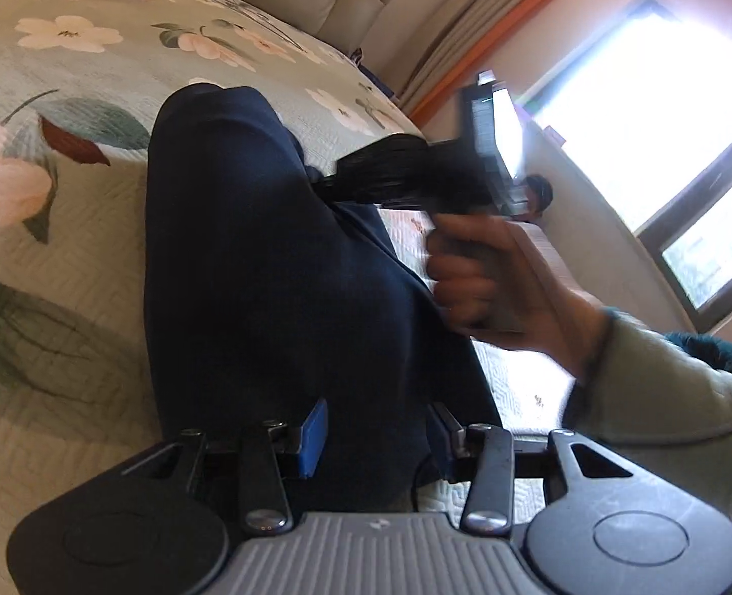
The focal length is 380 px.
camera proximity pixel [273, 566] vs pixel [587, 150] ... pixel [273, 566]
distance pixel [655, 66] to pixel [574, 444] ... 2.31 m
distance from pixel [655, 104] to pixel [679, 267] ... 0.87 m
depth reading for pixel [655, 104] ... 1.34 m
